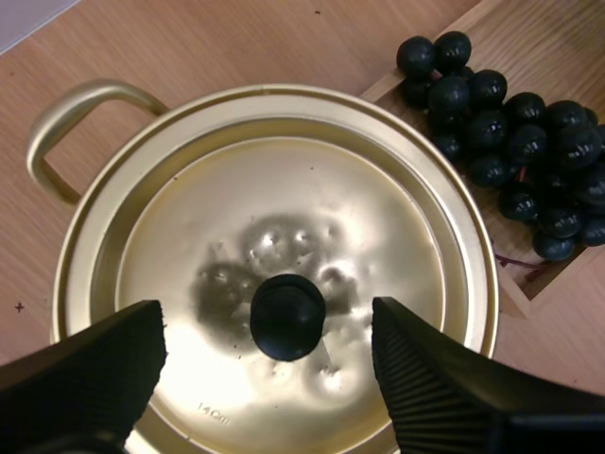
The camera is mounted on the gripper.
The point at 162,241 appears at a camera distance of 140 mm.
Relative to the camera, the black knob near 285,317 sits at a depth of 125 mm.
By my estimate, the point at 344,225 is 147 mm from the camera.
From the lens, the point at 250,165 is about 143 mm away.
Comparing the point at 309,321 with the point at 558,60, the nearer to the camera is the point at 309,321.
The estimated depth of the point at 68,248 from the camera is 130 mm.
In the real scene, the black knob near 285,317 and the point at 250,165 are separated by 59 mm, point to point.
The image puts the point at 108,195 at a depth of 132 mm.
